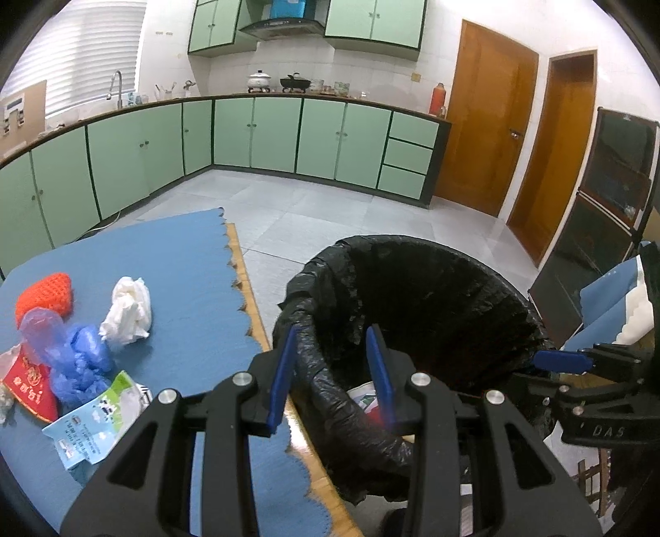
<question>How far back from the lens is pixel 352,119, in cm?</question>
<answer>169.9 centimetres</answer>
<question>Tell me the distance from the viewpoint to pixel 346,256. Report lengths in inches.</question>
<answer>11.8 inches</answer>
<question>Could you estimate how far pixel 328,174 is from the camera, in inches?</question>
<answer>79.4 inches</answer>
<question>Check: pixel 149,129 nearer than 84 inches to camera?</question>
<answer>Yes</answer>
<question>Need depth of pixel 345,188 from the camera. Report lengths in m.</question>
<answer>2.034 metres</answer>
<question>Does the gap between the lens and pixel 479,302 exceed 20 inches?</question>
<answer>No</answer>
